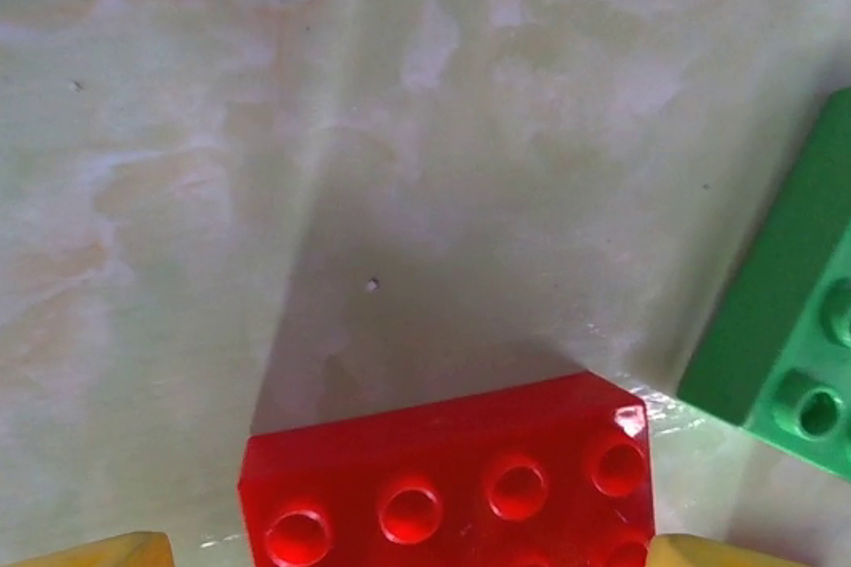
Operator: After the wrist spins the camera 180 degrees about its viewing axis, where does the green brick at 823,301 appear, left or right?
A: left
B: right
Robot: A
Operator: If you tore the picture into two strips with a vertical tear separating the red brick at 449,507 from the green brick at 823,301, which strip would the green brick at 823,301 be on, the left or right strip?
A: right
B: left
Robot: A
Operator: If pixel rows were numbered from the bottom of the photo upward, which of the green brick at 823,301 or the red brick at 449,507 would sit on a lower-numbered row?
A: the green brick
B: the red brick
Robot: B
